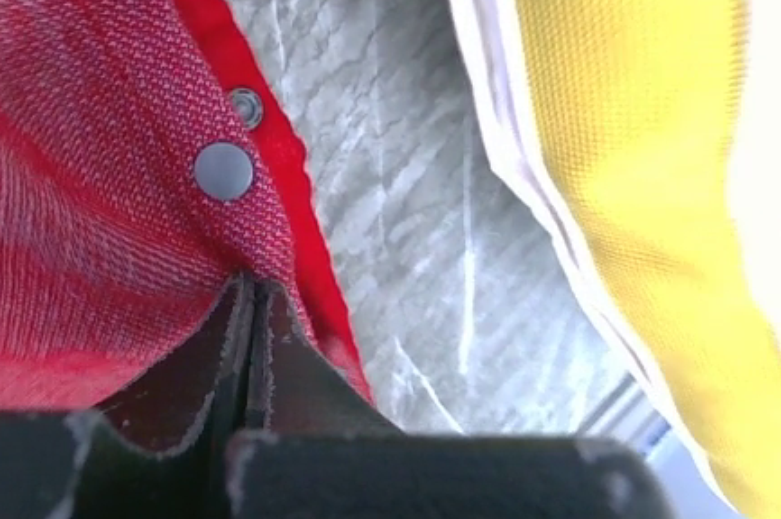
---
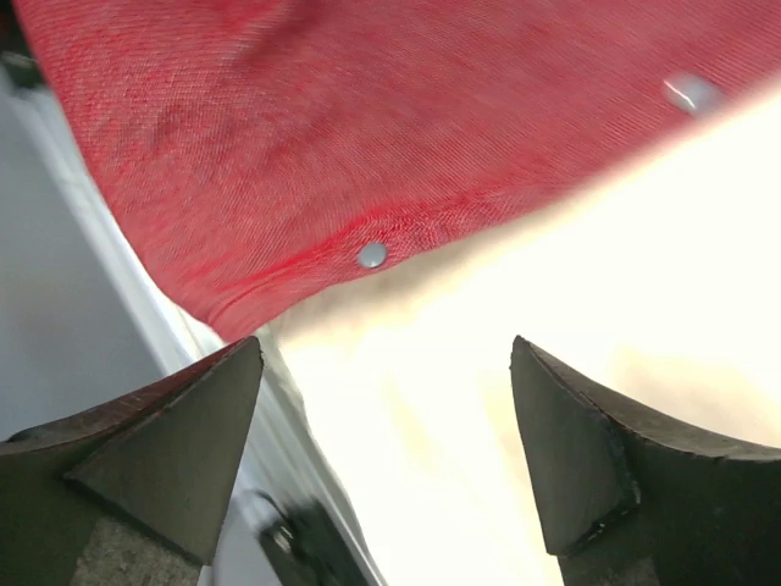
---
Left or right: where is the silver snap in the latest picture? right
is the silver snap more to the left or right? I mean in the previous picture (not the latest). left
